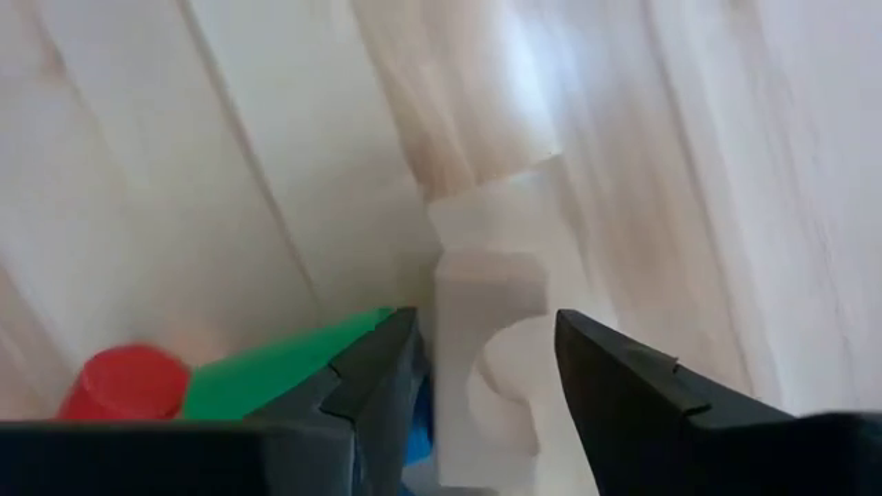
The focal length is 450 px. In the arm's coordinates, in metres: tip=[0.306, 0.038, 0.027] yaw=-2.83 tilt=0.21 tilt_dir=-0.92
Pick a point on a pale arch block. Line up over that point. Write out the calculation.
Pale arch block: pixel (495, 346)
Where the gripper would land: (490, 318)
Error right in the picture ≈ 0.002 m
Error up in the picture ≈ -0.008 m
Picture right, in the arm's axes = (cos(yaw), sin(yaw)) = (cos(-2.83), sin(-2.83)) = (-0.952, -0.307)
Picture up, in the arm's axes = (-sin(yaw), cos(yaw)) = (0.307, -0.952)
Move = error right × picture right + error up × picture up = 0.002 × (-0.952, -0.307) + (-0.008) × (0.307, -0.952) = (-0.004, 0.007) m
New position = tip + move = (0.306, 0.038) + (-0.004, 0.007) = (0.302, 0.045) m
Distance to move = √((-0.004)² + 0.007²) = 0.008 m
Lined up already (within 0.02 m)? 0.008 < 0.02, so yes
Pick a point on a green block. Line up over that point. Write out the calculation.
Green block: pixel (283, 368)
Where the gripper would land: (490, 318)
Error right in the picture ≈ -0.058 m
Error up in the picture ≈ -0.017 m
Picture right, in the arm's axes = (cos(yaw), sin(yaw)) = (cos(-2.83), sin(-2.83)) = (-0.952, -0.307)
Picture up, in the arm's axes = (-sin(yaw), cos(yaw)) = (0.307, -0.952)
Move = error right × picture right + error up × picture up = -0.058 × (-0.952, -0.307) + (-0.017) × (0.307, -0.952) = (0.050, 0.034) m
New position = tip + move = (0.306, 0.038) + (0.050, 0.034) = (0.356, 0.072) m
Distance to move = √(0.050² + 0.034²) = 0.060 m
Lined up already (within 0.02 m)? 0.060 ≥ 0.02, so no
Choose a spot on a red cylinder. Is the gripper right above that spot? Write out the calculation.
Red cylinder: pixel (128, 382)
Where the gripper would land: (490, 318)
Error right in the picture ≈ -0.108 m
Error up in the picture ≈ -0.024 m
Picture right, in the arm's axes = (cos(yaw), sin(yaw)) = (cos(-2.83), sin(-2.83)) = (-0.952, -0.307)
Picture up, in the arm's axes = (-sin(yaw), cos(yaw)) = (0.307, -0.952)
Move = error right × picture right + error up × picture up = -0.108 × (-0.952, -0.307) + (-0.024) × (0.307, -0.952) = (0.095, 0.056) m
New position = tip + move = (0.306, 0.038) + (0.095, 0.056) = (0.401, 0.094) m
Distance to move = √(0.095² + 0.056²) = 0.110 m
Lined up (within 0.02 m)? 0.110 ≥ 0.02, so no
